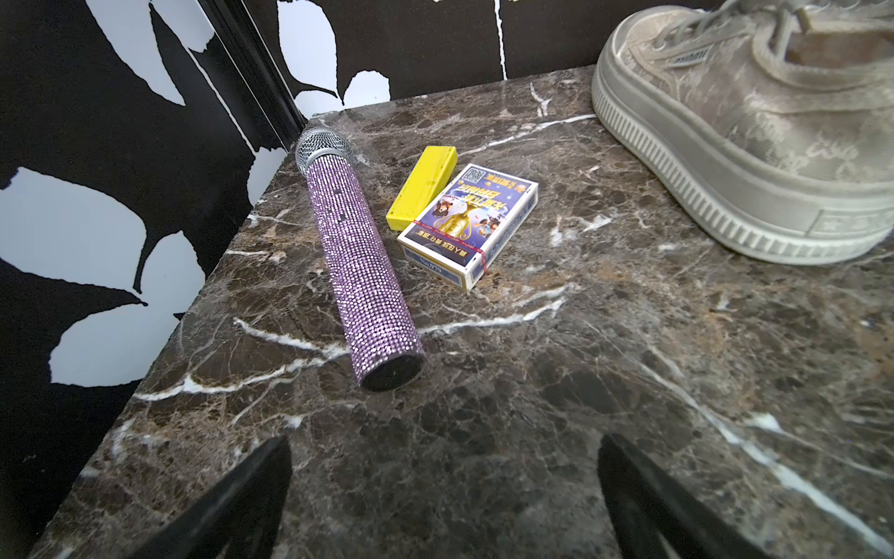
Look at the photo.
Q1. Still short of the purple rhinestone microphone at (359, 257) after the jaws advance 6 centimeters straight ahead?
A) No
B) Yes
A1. B) Yes

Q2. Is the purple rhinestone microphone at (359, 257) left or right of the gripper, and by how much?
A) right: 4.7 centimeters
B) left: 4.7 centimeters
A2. B) left: 4.7 centimeters

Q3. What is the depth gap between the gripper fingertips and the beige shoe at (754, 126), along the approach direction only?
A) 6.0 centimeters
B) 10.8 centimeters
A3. B) 10.8 centimeters

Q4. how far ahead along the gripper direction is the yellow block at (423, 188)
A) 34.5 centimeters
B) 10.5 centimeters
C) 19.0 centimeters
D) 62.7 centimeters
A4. C) 19.0 centimeters

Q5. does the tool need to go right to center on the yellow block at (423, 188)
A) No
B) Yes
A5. A) No

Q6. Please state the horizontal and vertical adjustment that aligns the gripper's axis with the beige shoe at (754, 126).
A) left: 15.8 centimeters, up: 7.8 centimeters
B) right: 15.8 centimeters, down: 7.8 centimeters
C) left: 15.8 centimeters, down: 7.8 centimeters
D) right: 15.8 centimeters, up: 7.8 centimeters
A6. D) right: 15.8 centimeters, up: 7.8 centimeters

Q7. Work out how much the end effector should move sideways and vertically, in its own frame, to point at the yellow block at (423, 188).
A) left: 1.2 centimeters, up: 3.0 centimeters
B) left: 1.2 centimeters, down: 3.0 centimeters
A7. A) left: 1.2 centimeters, up: 3.0 centimeters

